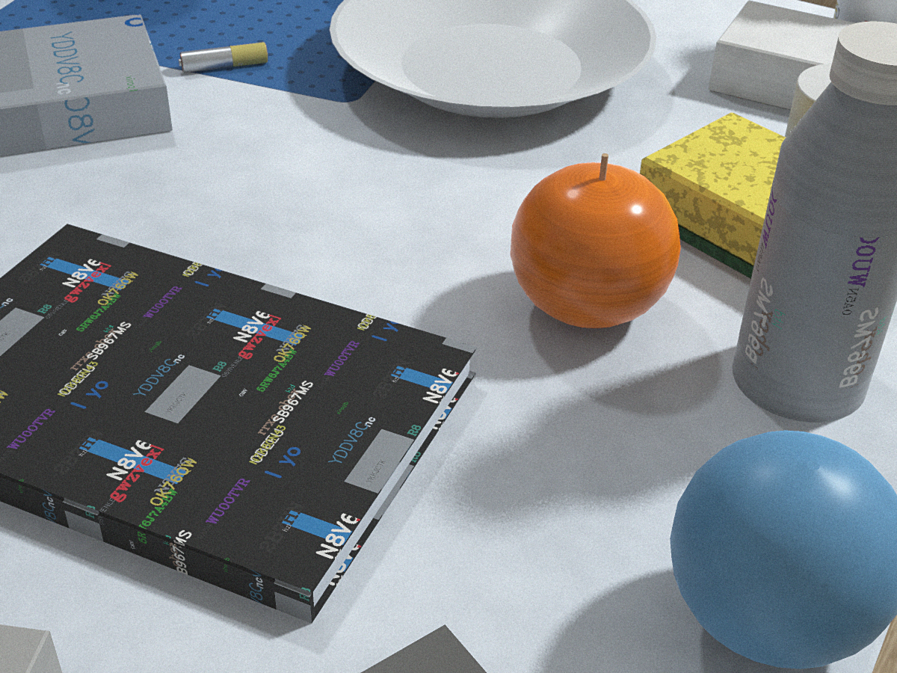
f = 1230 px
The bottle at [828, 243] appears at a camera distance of 39.4 centimetres.
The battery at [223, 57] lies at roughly 63.3 centimetres from the camera.
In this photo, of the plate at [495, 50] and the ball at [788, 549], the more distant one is the plate.
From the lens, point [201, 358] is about 44.1 centimetres away.
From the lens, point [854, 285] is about 40.2 centimetres away.
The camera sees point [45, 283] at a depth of 47.3 centimetres.
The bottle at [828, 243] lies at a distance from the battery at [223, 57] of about 35.5 centimetres.
